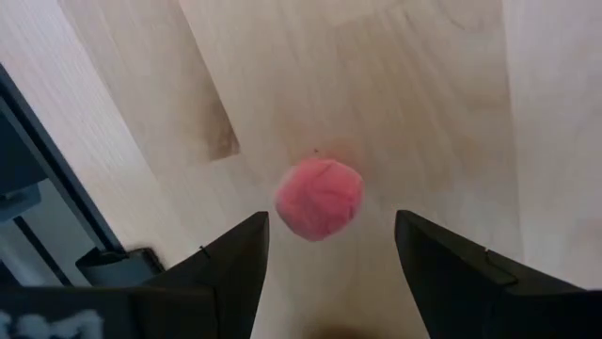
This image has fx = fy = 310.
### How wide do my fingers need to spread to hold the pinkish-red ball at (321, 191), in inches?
1.1 inches

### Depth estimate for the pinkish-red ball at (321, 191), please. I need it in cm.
10.2 centimeters

